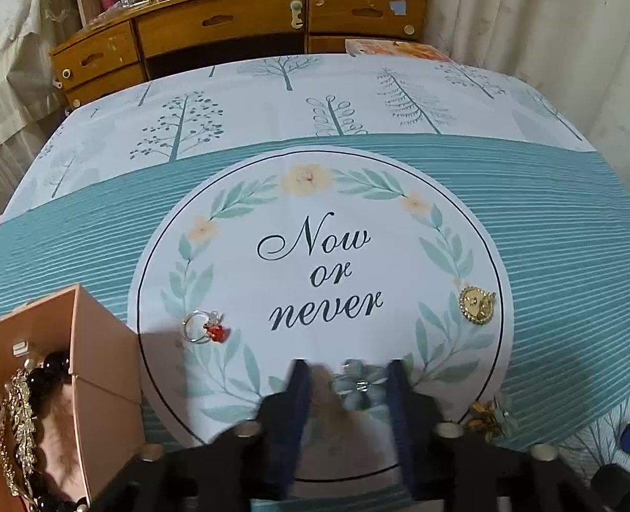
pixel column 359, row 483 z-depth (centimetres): 9.9
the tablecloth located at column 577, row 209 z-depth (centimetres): 18.9
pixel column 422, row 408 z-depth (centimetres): 8.4
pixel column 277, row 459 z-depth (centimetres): 6.8
